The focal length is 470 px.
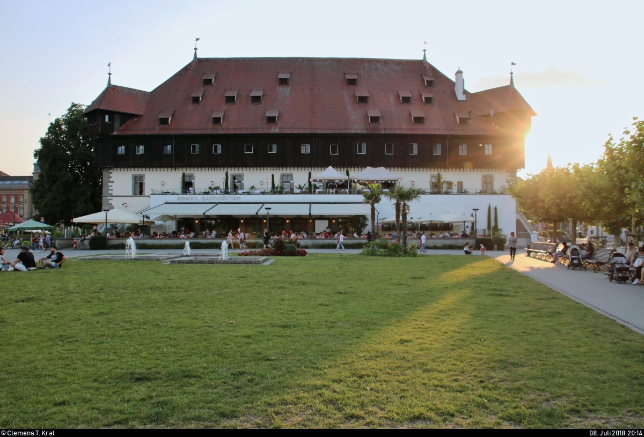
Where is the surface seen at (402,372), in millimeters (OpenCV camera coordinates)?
(987, 1894, 5793)

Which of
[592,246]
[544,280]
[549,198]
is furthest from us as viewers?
[549,198]

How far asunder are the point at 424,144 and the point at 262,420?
41.5 metres

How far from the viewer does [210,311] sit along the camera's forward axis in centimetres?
931

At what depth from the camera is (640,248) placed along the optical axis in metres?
17.2

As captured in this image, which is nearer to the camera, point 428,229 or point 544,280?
point 544,280

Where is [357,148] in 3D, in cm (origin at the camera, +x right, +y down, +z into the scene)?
(330, -644, 4350)

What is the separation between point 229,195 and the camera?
41.0 meters

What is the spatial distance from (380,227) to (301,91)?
1627 cm

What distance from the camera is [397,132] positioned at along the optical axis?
43281 mm

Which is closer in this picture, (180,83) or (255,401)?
(255,401)

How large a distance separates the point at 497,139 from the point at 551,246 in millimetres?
21618

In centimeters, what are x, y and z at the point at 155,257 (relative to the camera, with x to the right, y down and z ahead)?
(-815, 190, 2312)

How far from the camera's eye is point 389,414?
462cm

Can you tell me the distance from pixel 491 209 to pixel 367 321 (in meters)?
36.6

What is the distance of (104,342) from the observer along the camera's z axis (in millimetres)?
7008

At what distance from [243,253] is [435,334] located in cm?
1809

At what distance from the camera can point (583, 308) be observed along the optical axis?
10.4 meters

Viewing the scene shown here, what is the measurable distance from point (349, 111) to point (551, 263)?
2660cm

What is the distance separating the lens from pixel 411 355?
643 cm

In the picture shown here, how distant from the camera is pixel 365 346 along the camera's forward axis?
688 centimetres

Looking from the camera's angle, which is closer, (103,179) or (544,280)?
(544,280)

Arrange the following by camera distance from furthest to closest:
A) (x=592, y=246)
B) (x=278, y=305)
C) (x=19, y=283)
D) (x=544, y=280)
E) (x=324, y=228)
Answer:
1. (x=324, y=228)
2. (x=592, y=246)
3. (x=544, y=280)
4. (x=19, y=283)
5. (x=278, y=305)
